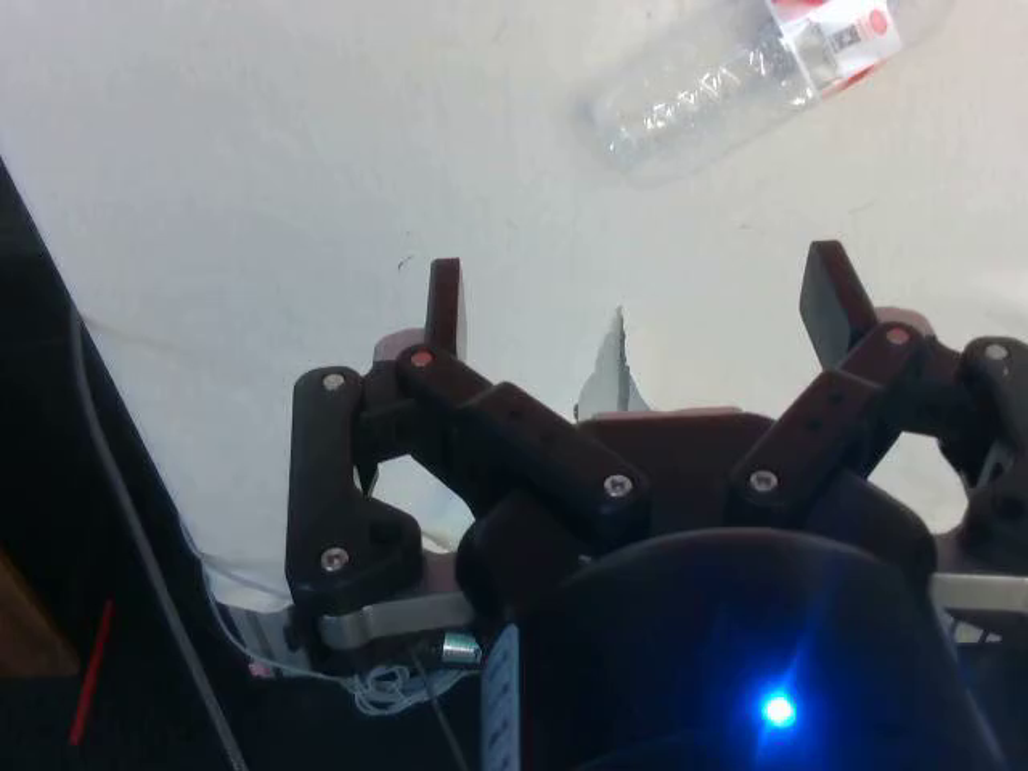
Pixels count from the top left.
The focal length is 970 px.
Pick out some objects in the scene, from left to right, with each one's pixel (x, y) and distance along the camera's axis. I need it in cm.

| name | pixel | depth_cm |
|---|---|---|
| red stick | [84, 702] | 109.8 |
| clear plastic bottle | [734, 71] | 51.8 |

